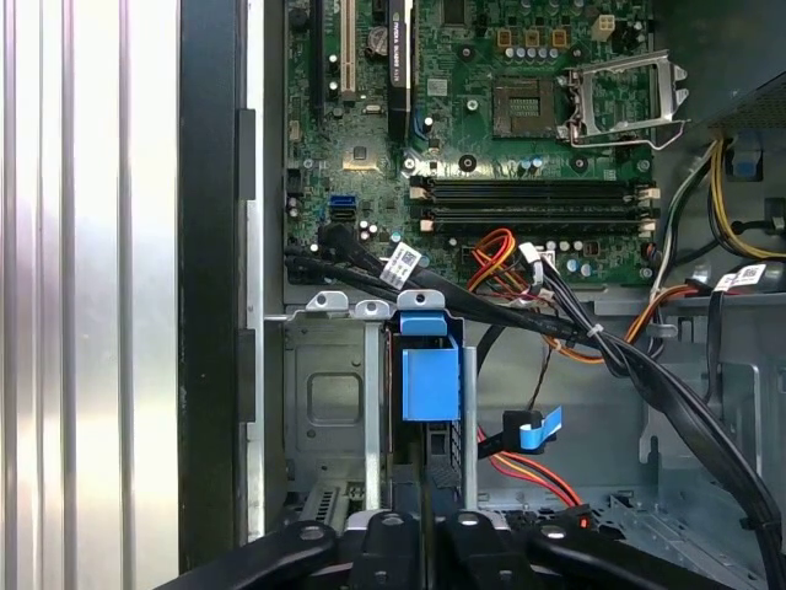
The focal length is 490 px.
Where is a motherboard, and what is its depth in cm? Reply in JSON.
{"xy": [430, 107], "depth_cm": 32.2}
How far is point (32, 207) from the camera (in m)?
0.333
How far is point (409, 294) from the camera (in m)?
0.177
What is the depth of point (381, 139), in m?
0.321
